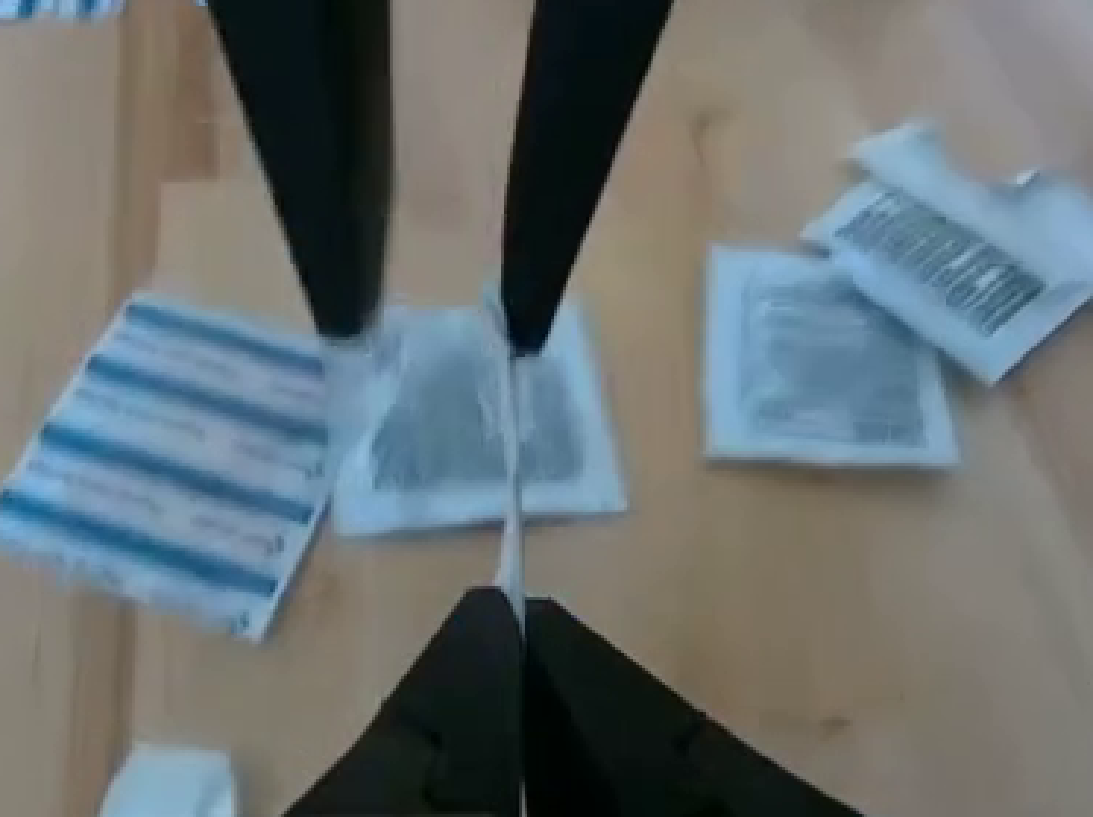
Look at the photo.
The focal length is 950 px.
Estimate depth: the white wipe packet @ [824, 385].
1: 0.10 metres
2: 0.37 metres
3: 0.19 metres
4: 0.05 metres
3

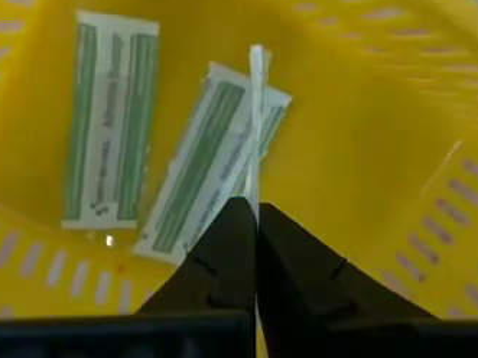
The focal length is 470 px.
Estimate depth: the white wipe packet @ [119, 39].
1: 0.12 metres
2: 0.22 metres
1

